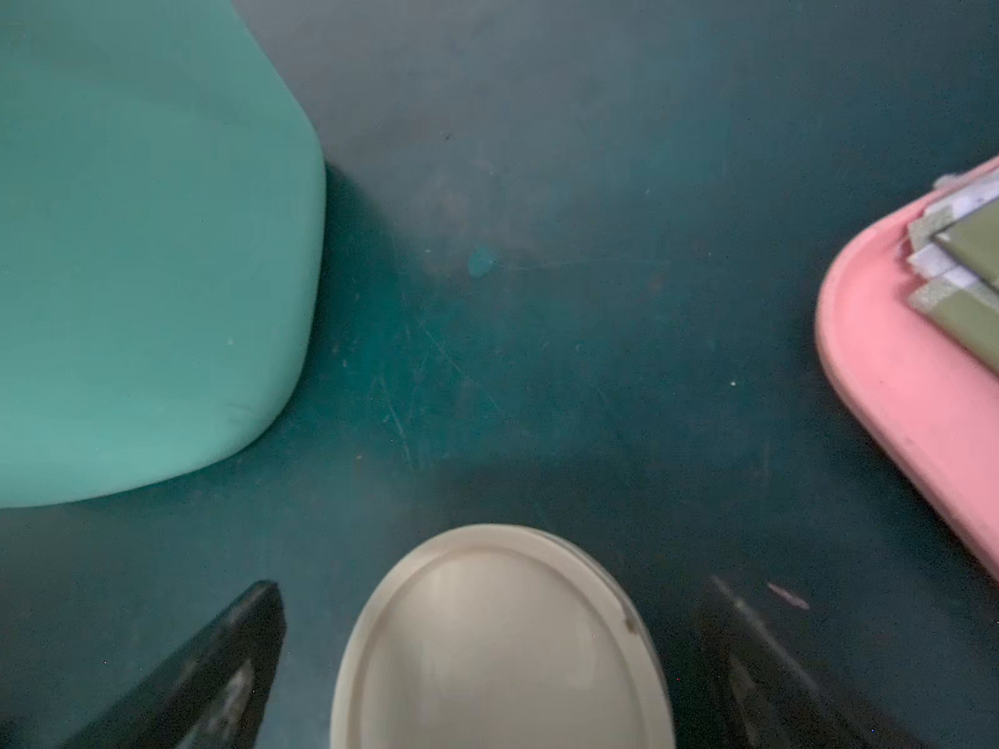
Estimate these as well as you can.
Prompt: aligned with the lid within 0.04 m?
Response: Yes.

Prompt: Sideways distance, fingertips to the pink tray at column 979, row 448?
Response: 0.110 m to the right.

Prompt: How much more forward travel do the fingers need to be level with the pink tray?
Response: 0.014 m.

Prompt: The pink tray relative to the end effector axis, up/down, as seen from the wrist camera?
Response: 0.030 m up.

